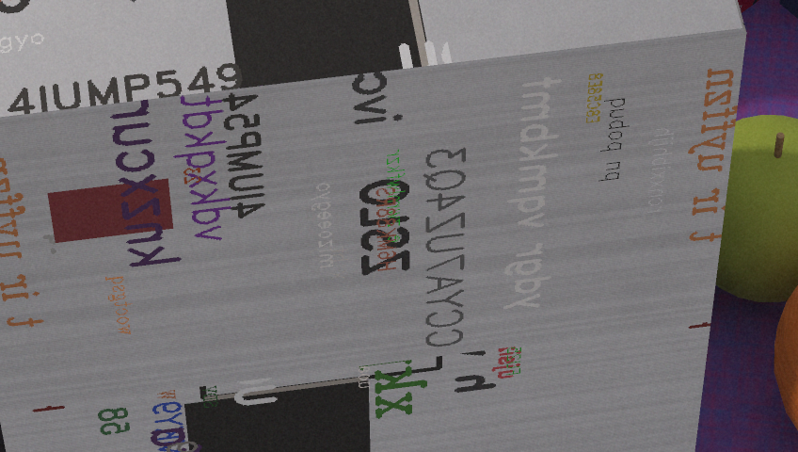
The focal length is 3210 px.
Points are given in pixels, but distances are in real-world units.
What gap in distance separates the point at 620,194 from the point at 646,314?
0.172 ft

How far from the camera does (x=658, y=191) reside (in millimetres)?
769

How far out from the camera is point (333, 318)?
0.792 metres

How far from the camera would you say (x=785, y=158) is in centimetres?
101.9

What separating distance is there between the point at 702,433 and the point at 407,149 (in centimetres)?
30.9

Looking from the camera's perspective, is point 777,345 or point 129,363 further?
point 777,345

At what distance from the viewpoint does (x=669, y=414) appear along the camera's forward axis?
0.850 metres

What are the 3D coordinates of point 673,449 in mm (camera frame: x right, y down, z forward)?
(74, 60, 864)

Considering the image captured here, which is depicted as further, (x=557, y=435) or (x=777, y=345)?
(x=777, y=345)

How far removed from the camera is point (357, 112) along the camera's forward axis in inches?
28.67

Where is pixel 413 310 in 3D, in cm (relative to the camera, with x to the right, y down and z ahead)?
(0.4, 2.1, 79.4)

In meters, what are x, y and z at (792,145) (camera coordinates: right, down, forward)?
(0.125, -0.026, 1.022)

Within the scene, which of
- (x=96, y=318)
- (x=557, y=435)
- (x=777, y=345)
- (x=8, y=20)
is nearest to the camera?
(x=8, y=20)

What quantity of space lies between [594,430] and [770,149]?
199mm

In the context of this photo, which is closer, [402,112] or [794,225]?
[402,112]

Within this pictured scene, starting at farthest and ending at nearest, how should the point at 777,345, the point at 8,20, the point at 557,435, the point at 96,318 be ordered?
the point at 777,345
the point at 557,435
the point at 96,318
the point at 8,20

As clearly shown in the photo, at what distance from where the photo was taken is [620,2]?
73.1 cm

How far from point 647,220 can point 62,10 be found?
0.501 ft

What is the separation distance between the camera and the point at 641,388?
32.97 inches

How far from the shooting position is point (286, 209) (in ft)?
2.471

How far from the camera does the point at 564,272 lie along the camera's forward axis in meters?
0.790

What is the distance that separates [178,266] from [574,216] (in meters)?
0.096

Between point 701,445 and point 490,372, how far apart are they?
216 millimetres
